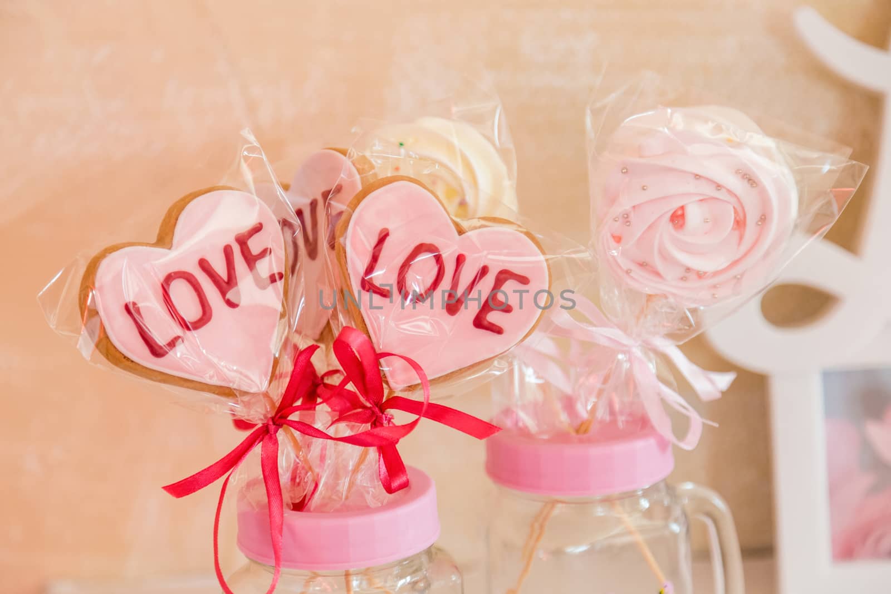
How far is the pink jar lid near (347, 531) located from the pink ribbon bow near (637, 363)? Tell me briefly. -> My estimate is 14.3 cm.
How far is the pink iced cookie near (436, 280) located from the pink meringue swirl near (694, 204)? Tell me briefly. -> My estimate is 10.3 cm.
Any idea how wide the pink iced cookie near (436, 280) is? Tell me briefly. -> My estimate is 7.8 cm.
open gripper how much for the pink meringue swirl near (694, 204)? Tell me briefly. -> I'd say 7.7 cm.
